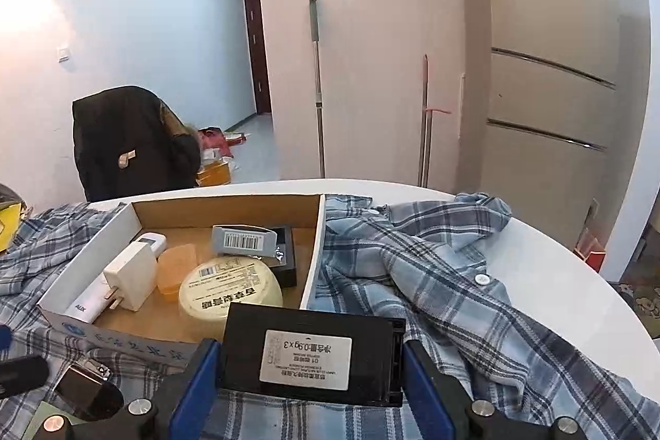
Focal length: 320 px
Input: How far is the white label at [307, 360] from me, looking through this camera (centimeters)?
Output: 10.9 centimeters
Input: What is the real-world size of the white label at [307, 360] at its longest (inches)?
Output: 1.2 inches
